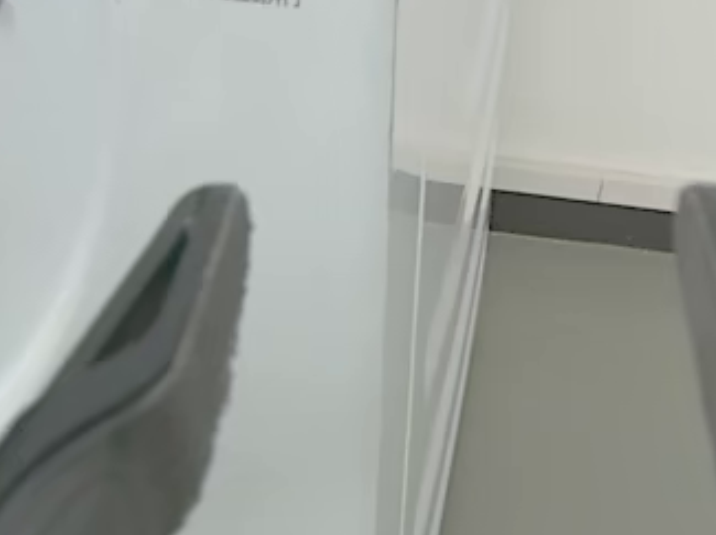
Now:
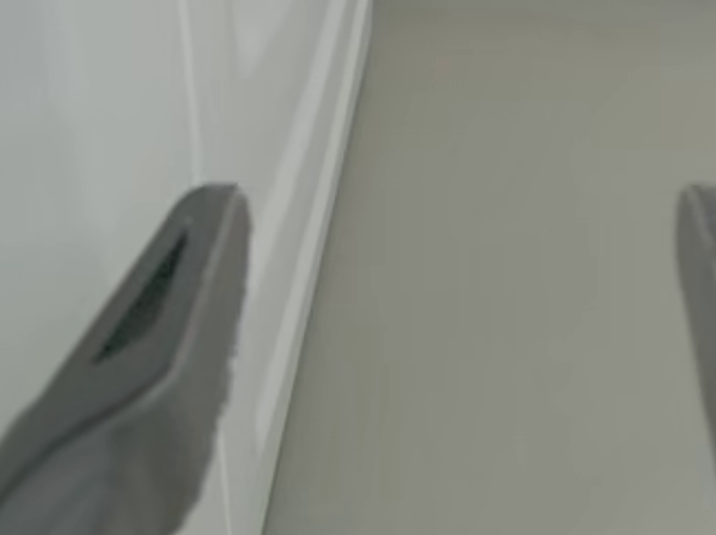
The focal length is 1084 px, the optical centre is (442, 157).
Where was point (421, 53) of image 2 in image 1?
[529, 320]
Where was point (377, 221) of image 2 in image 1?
[494, 474]
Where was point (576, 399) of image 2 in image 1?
out of view
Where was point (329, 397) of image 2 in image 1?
out of view
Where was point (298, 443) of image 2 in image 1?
out of view
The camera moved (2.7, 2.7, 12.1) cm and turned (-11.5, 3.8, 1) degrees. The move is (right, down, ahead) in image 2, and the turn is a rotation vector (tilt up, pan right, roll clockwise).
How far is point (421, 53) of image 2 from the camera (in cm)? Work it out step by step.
Same point in image 1: (529, 320)
Lens distortion: small
With the camera's turn undone = (529, 320) rotated by (11.5, -3.8, -1) degrees = (457, 100)
Parallax in y = 100 − 53 = 47 px
Pixels from centre = 100 − 157 = -57 px
Depth = (focal length × move down − pixels from centre × move ahead) / parallax = (1084 × 2.7 − (-57) × 12.1) / 47 = (2926.8 − (-689.7)) / 47 = 3616.5 / 47 = 76.9 cm
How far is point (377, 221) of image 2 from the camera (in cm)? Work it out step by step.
Same point in image 1: (494, 474)
Lens distortion: small
With the camera's turn undone = (494, 474) rotated by (11.5, -3.8, -1) degrees = (425, 247)
Parallax in x = 425 − 377 = 48 px
Pixels from centre = 425 − 442 = -17 px
Depth = (focal length × move right − pixels from centre × move ahead) / parallax = (1084 × 2.7 − (-17) × 12.1) / 48 = (2926.8 − (-205.7)) / 48 = 3132.5 / 48 = 65.3 cm
